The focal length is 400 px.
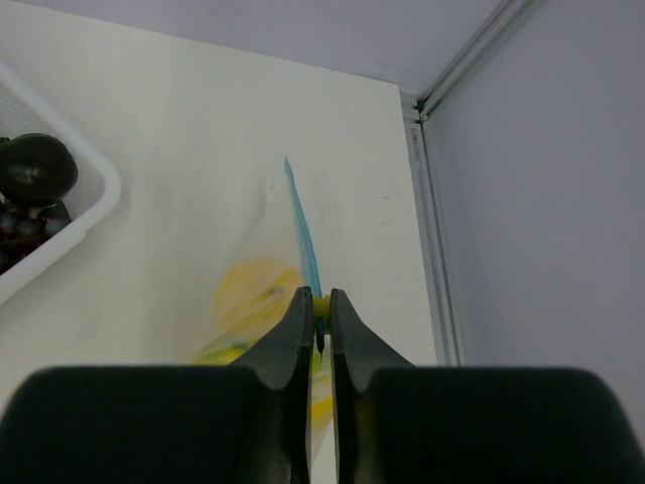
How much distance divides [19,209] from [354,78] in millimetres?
494

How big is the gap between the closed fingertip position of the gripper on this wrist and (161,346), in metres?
0.33

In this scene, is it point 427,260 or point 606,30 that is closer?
point 606,30

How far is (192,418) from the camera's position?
1.27 inches

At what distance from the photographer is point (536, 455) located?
0.03 m

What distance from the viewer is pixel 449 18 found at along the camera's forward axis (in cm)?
54.8

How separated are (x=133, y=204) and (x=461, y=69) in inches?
20.35

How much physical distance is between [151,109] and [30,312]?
27.6 cm

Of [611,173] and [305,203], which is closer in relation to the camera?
[611,173]

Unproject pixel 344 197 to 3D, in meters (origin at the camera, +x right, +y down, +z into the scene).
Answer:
(0.025, -0.069, 0.559)

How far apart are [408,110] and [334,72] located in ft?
0.50

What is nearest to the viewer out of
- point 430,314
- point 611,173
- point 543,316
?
point 611,173

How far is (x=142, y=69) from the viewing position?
20.35 inches

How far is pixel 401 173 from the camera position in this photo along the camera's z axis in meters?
0.61

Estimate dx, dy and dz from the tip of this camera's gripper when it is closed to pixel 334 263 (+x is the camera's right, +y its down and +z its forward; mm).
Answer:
(12, 3, 371)

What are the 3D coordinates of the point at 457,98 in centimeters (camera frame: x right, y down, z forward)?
(21.5, -24.3, 64.6)

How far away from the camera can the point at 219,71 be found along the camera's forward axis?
1.826ft

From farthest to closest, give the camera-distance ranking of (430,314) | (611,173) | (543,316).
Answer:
(430,314) → (543,316) → (611,173)

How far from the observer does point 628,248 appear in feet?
1.26

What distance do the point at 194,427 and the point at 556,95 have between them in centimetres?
55.8

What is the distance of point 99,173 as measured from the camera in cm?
35.7

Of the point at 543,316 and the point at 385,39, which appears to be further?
the point at 385,39

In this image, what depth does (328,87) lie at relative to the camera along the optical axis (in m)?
0.62

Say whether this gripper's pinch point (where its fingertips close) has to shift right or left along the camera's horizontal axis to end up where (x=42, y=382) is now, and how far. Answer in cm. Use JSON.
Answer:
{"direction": "left", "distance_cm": 2.3}

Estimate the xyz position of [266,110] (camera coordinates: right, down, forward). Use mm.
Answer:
(-86, -194, 563)

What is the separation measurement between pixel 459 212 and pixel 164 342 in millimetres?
466

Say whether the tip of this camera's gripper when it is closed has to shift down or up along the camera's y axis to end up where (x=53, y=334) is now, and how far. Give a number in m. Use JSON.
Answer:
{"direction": "down", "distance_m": 0.069}
